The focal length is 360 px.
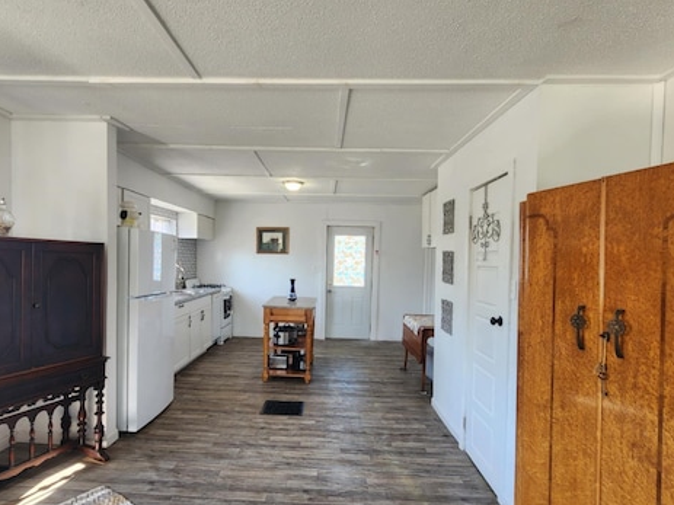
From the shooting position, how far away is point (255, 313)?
6142mm

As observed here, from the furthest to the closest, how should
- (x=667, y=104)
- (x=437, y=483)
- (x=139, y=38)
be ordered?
(x=437, y=483), (x=667, y=104), (x=139, y=38)

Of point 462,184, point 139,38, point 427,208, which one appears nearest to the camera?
point 139,38

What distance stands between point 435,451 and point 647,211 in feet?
7.20

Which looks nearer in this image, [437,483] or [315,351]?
[437,483]

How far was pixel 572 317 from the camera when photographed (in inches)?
55.3

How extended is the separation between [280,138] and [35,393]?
2338 millimetres

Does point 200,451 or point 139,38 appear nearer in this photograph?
point 139,38

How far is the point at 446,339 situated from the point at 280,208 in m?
3.89

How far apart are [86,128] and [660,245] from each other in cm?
320

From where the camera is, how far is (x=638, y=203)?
1.22 meters

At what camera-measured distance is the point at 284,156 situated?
10.9ft

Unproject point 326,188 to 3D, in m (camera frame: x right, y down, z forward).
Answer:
(-0.16, -0.85, 4.93)

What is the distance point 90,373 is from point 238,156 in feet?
6.99

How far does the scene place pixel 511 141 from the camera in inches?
86.3

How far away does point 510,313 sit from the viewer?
2101 mm

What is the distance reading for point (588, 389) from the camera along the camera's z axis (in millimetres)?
1341

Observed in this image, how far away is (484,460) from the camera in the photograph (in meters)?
2.34

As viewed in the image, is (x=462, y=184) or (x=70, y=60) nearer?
(x=70, y=60)

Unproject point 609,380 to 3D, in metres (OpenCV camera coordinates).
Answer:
(0.95, 0.46, 1.27)

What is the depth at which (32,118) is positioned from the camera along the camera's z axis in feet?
8.13

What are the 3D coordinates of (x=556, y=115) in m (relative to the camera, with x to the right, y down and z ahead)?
(1.12, -0.69, 1.94)

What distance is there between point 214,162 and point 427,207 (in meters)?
2.60
